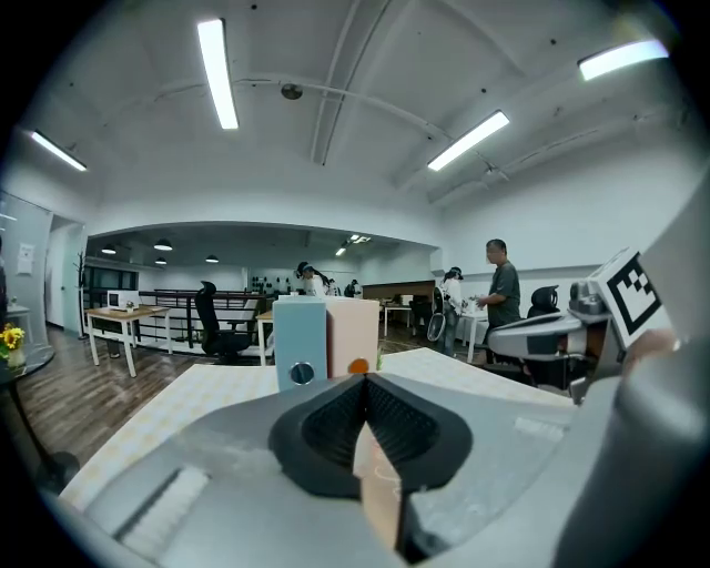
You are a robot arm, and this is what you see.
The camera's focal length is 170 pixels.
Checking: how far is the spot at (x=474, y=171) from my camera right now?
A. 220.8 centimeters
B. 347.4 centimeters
A
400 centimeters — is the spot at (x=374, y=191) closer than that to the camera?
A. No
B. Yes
B
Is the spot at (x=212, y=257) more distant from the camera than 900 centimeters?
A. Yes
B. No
B
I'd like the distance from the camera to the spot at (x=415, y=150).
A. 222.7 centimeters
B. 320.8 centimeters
A
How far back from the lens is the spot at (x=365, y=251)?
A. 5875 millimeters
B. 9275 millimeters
A
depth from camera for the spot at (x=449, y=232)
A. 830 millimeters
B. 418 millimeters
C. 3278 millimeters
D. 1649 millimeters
C
